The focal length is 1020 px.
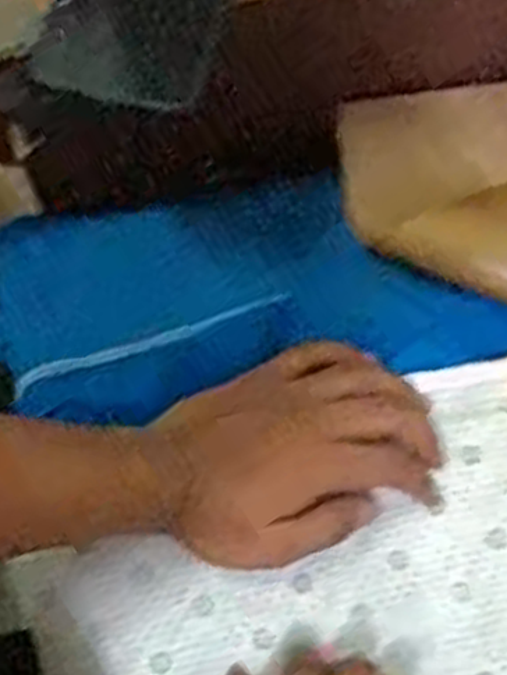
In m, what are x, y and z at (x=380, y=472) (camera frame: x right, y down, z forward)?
(0.064, 0.069, 0.516)

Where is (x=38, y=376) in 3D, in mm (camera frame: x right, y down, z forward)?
(-121, 22, 566)

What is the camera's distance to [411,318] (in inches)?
22.30

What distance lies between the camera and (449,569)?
53.4cm

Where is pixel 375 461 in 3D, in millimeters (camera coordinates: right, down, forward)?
(61, 63, 515)

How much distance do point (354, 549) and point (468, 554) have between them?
0.195 ft

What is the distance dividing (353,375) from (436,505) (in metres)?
0.084

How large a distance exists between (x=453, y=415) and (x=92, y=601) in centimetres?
21.4

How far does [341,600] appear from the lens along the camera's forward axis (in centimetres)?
52.8

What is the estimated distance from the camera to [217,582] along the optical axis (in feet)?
1.719

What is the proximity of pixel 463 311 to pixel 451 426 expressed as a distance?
0.217 ft

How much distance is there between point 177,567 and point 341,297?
17.3 cm

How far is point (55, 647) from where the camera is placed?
509mm

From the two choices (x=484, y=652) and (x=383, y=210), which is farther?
(x=383, y=210)

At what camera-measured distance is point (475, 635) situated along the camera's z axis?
1.721ft

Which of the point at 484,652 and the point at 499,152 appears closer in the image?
the point at 484,652

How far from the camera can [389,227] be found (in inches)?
22.66

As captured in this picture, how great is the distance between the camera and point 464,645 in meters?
0.523

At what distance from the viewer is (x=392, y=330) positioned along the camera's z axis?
0.564 meters

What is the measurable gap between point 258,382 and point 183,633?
13.6 centimetres
